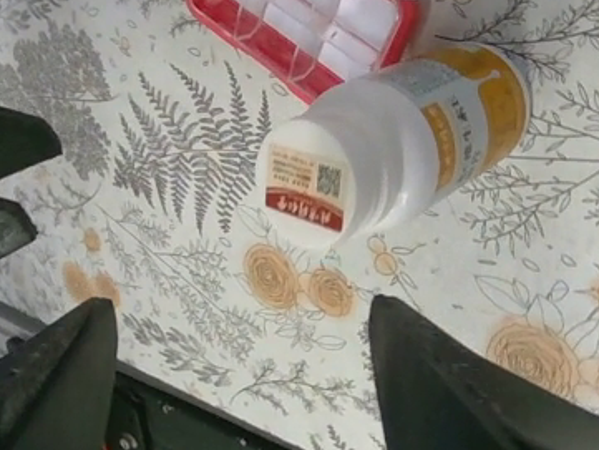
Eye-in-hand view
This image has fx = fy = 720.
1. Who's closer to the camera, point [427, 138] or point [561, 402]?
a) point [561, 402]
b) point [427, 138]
a) point [561, 402]
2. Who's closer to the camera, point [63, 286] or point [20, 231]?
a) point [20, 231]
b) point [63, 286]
a) point [20, 231]
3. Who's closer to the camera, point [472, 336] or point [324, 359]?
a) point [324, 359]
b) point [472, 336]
b) point [472, 336]
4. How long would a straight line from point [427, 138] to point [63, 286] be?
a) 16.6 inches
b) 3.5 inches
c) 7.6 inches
a) 16.6 inches
